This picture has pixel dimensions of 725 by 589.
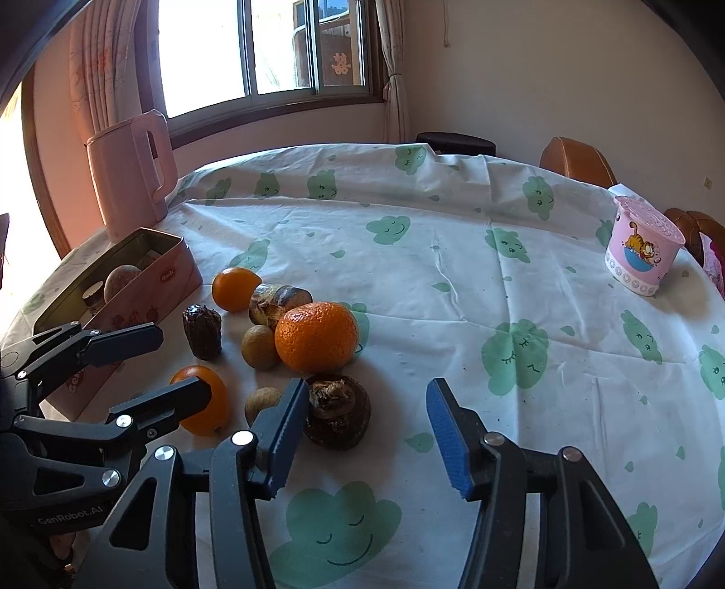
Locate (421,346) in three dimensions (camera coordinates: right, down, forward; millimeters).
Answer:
(34, 21, 168)

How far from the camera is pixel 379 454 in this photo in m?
0.123

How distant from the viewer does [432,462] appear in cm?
11.7

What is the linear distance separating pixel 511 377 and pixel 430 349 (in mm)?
53

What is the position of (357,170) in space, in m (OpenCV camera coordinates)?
(-0.011, -0.188, 0.336)

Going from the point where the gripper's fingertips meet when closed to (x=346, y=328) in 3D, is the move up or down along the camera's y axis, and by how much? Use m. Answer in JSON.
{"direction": "up", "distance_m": 0.028}

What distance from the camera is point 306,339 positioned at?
5.41 inches

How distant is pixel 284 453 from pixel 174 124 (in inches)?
55.24

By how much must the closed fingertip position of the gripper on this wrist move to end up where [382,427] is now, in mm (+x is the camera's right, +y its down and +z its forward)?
(8, 22, 4)

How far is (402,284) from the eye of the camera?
0.212 meters

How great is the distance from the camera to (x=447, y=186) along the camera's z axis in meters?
0.302

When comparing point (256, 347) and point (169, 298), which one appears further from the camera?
point (169, 298)

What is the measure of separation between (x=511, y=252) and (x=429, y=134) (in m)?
1.984

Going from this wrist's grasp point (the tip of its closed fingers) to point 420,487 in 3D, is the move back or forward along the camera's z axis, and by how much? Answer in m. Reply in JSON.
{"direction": "back", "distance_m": 0.020}

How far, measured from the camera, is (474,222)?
0.289m

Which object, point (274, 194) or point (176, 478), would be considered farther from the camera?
point (274, 194)

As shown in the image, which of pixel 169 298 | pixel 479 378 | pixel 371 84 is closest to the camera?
pixel 479 378

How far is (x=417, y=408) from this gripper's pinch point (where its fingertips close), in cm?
3.2

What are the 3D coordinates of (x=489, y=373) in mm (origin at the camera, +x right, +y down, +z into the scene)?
(73, 36, 149)

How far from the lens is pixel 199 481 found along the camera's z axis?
0.198ft

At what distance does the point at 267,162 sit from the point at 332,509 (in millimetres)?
438

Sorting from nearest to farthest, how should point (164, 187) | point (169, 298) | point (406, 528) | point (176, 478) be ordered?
point (176, 478) < point (406, 528) < point (169, 298) < point (164, 187)

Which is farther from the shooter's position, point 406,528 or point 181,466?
point 406,528

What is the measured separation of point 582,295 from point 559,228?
12.5 cm

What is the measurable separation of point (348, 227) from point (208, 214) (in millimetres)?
218

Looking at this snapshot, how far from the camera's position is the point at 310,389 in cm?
12.7

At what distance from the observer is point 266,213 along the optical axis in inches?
12.89
